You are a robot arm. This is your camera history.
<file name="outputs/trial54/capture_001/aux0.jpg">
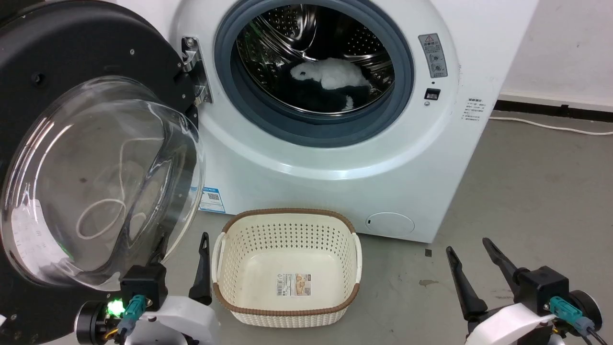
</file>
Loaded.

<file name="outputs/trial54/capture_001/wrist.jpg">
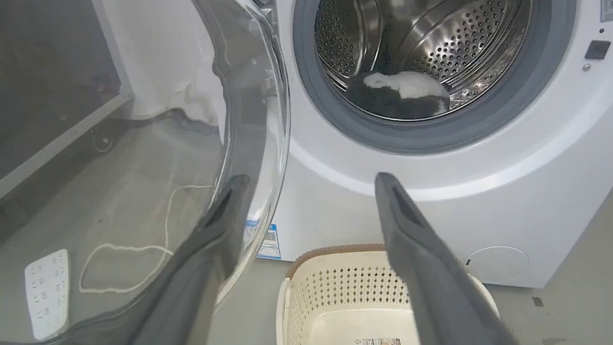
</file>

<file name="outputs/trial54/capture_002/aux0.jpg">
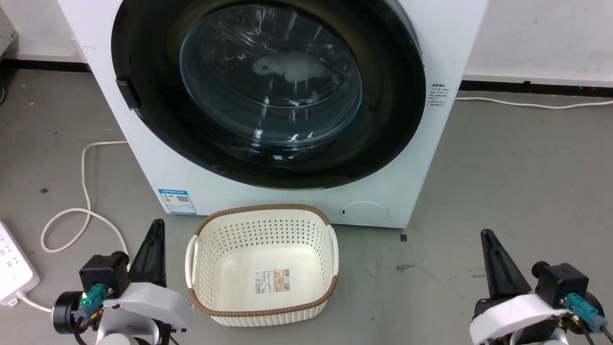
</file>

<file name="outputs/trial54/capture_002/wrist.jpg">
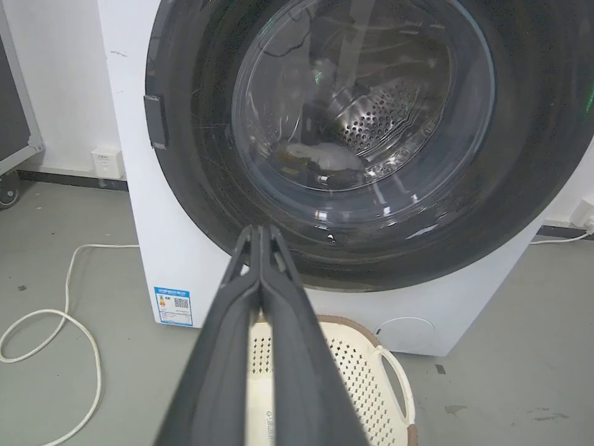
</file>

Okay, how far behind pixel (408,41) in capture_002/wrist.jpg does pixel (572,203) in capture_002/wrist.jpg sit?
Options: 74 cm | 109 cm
74 cm
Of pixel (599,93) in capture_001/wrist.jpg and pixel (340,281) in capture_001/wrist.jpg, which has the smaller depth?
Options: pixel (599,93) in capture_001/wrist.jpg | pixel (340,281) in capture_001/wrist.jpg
pixel (599,93) in capture_001/wrist.jpg
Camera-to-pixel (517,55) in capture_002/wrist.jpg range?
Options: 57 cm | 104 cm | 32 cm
32 cm
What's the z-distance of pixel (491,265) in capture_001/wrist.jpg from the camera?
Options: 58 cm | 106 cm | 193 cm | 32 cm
58 cm
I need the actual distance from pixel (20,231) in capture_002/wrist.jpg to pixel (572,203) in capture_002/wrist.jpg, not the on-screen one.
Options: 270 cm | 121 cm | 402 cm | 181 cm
181 cm
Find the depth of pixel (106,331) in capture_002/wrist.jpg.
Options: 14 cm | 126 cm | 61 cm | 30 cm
61 cm
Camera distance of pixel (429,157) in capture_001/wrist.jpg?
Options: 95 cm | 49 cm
49 cm
